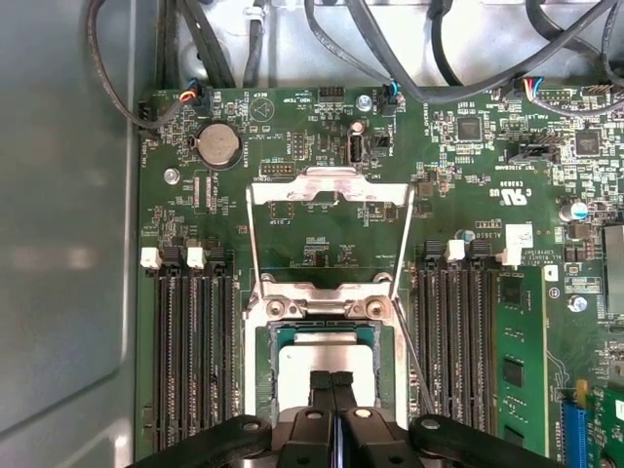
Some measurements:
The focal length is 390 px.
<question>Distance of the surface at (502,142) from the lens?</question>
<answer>18.9 centimeters</answer>
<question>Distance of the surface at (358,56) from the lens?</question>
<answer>20.6 centimeters</answer>
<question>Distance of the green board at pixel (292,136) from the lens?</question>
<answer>19.0 centimeters</answer>
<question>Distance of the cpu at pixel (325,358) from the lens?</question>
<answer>17.3 centimeters</answer>
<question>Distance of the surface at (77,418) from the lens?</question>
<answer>14.2 centimeters</answer>
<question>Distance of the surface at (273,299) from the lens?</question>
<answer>17.8 centimeters</answer>
